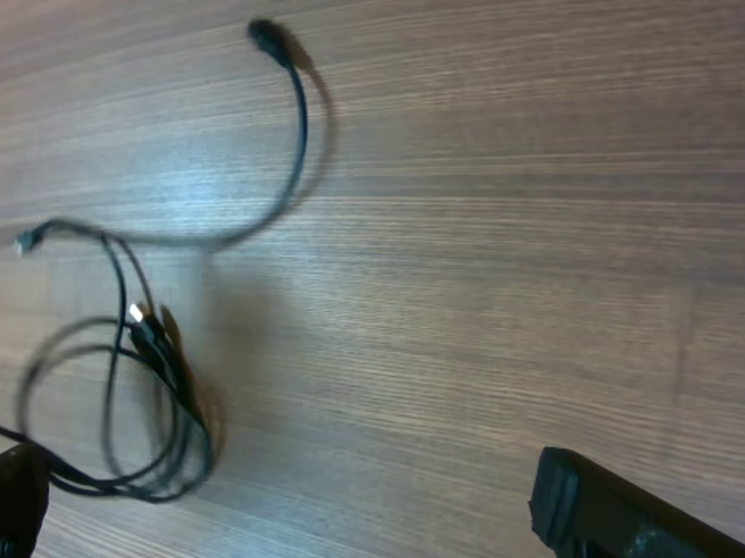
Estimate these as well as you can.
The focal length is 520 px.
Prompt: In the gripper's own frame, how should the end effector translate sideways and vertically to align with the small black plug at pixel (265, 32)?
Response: Left: 3 centimetres / up: 8 centimetres.

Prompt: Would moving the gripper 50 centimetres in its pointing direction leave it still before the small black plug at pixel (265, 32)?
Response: No.

